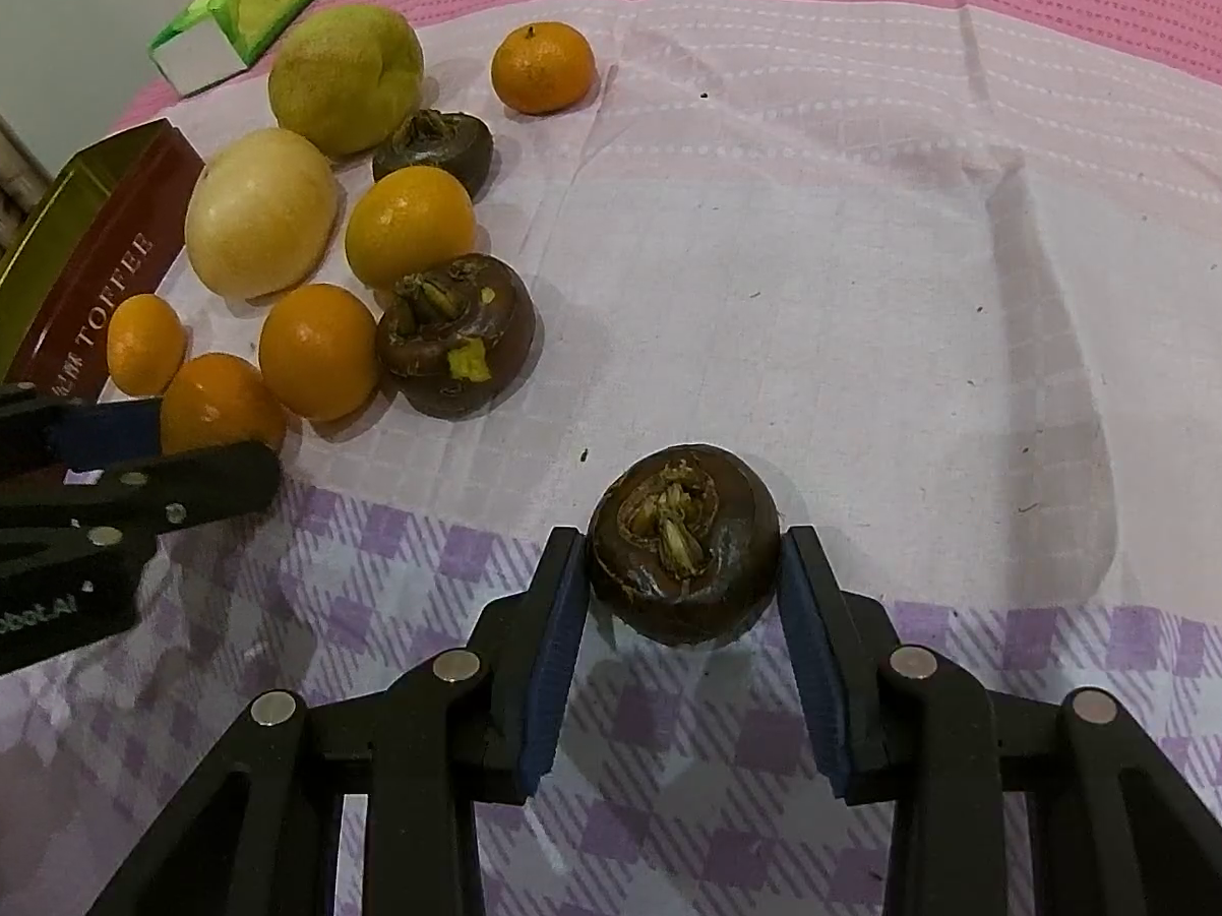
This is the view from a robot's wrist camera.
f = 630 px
From this view, does the dark brown fruit near (686, 529) appear wider than 7 centimetres? Answer yes or no.
no
To get the green pear-like fruit near (348, 69) over to the dark brown fruit near (686, 529), would it have to move closer to the camera or farther from the camera?
closer
versus the green tissue box near (240, 14), is the green pear-like fruit near (348, 69) farther or closer in camera depth?
closer
